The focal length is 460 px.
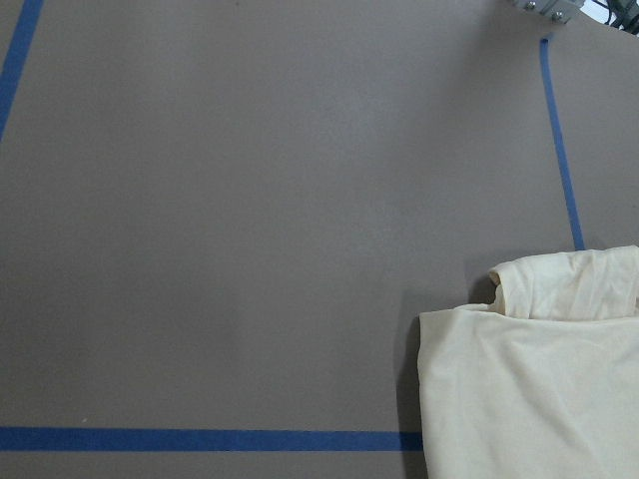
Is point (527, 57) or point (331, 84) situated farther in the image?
point (527, 57)

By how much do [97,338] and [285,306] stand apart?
0.320 feet

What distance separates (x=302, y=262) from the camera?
27.8 cm

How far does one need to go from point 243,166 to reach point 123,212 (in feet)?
0.245

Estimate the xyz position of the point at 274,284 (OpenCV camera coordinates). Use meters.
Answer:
(-0.026, 0.025, 0.267)

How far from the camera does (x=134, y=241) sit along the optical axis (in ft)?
0.817

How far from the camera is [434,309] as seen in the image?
0.299 m

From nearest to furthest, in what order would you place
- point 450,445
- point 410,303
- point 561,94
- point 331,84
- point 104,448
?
point 104,448
point 450,445
point 410,303
point 331,84
point 561,94

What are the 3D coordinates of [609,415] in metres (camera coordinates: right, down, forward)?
(0.195, 0.117, 0.311)

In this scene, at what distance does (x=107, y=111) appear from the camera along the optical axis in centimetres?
26.7

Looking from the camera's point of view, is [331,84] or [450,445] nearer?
[450,445]

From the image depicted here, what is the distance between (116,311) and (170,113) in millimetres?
123

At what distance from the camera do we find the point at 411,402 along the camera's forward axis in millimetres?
272

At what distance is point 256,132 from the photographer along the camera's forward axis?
29.7cm

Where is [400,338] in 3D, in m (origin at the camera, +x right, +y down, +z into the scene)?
(0.049, 0.059, 0.284)

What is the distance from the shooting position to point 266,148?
0.968 feet

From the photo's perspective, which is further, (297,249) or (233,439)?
(297,249)

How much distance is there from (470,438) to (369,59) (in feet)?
0.885

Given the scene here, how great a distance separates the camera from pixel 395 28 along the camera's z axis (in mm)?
371

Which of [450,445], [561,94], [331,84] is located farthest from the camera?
[561,94]

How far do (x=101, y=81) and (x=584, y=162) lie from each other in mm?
377

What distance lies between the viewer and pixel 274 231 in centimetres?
27.8

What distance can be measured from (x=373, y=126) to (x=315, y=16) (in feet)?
0.317
